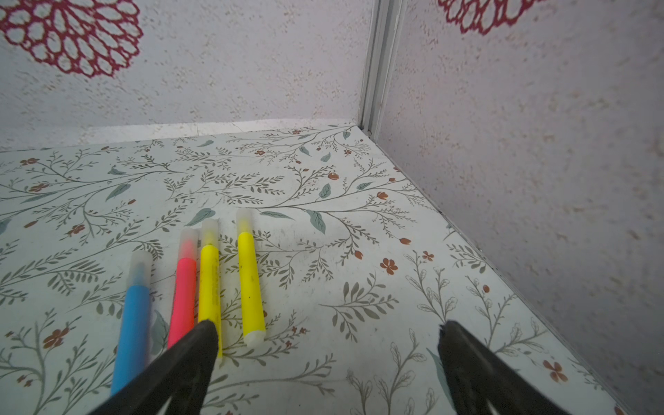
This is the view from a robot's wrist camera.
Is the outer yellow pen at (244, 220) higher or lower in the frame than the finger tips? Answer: Higher.
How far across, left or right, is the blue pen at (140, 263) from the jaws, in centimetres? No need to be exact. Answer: 16 centimetres to the left.
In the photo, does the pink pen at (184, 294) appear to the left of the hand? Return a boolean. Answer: True
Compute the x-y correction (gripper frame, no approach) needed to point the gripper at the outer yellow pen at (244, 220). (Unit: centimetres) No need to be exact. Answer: 9 centimetres to the left, 4 centimetres down.
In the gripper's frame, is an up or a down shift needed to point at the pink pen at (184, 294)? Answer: Down.
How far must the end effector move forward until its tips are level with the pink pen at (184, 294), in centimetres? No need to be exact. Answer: 7 centimetres.
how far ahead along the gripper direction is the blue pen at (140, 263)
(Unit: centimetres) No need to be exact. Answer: 10 centimetres.
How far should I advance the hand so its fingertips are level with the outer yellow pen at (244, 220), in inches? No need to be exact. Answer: 6 inches.
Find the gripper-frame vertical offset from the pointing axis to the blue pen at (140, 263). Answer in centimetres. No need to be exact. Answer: 5 centimetres down.
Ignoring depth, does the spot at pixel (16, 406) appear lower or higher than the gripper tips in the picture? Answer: Lower.
